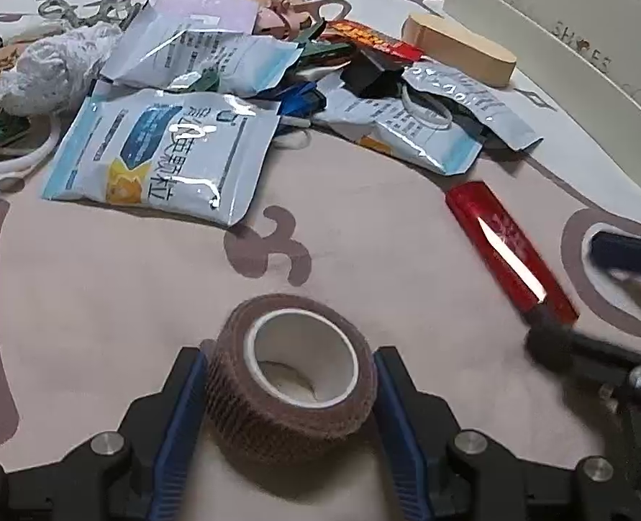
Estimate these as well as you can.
- Estimate how far from the lens the tan oval block at (459, 49) is. In millimetres, please.
= 287
- how far away is the spot at pixel (529, 193) from the camera in this shot
In millimetres, please.
= 213
- Assess if the brown tape roll at (290, 376) is at a larger distance from the camera than the spot at pixel (44, 81). Answer yes or no.
= No
- Can you tell how far the spot at pixel (571, 281) is from the camera? In millimetres, please.
= 179
- If I'm looking through this camera, how far away is the spot at pixel (47, 278)? In millimetres, please.
= 139
- Camera-to-spot at pixel (398, 1) range? In millimetres, please.
= 385
- What's the depth of the spot at pixel (220, 436) in this frame? In millimetres, please.
= 114
